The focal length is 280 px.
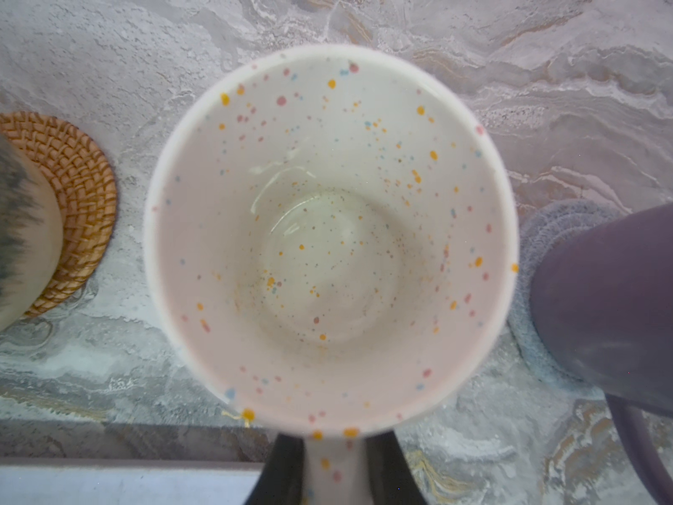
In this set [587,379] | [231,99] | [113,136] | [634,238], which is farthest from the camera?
[113,136]

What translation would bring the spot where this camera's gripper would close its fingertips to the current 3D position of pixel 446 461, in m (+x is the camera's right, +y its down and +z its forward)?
(0.060, 0.057, 0.060)

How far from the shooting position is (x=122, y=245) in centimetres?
15.8

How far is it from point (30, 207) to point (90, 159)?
0.06m

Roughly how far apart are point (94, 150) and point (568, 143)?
29.2 centimetres

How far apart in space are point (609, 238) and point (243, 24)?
230 millimetres

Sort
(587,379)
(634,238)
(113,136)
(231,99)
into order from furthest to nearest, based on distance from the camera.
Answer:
(113,136) → (587,379) → (634,238) → (231,99)

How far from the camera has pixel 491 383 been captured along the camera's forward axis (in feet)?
0.54

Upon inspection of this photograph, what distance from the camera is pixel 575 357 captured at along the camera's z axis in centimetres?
14.0

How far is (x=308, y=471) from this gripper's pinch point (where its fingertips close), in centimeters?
3.1

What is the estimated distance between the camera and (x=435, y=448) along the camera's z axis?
0.16 metres

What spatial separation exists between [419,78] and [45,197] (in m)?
0.16

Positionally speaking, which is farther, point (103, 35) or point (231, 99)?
point (103, 35)

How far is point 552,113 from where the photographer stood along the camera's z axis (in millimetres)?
189

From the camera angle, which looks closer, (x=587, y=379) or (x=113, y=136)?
(x=587, y=379)

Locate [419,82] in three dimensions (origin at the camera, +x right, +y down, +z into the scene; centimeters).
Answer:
(2.0, -3.8, 6.7)

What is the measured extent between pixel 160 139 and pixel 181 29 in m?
0.07

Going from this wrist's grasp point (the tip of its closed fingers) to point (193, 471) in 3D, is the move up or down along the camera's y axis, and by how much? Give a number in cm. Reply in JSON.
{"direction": "down", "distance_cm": 5.3}

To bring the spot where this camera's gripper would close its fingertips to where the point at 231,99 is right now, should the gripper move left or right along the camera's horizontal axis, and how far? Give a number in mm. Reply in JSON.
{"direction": "left", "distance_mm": 26}

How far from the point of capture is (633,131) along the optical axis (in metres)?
0.19

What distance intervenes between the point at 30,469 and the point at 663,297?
0.28 meters

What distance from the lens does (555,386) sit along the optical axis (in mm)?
162

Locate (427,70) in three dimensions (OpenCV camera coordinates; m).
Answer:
(0.060, -0.113, 0.186)

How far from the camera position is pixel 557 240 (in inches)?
6.74

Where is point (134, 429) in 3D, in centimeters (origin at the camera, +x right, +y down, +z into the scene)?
(-10.4, 8.5, 14.7)

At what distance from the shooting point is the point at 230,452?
148 millimetres

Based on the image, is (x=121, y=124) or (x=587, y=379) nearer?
(x=587, y=379)
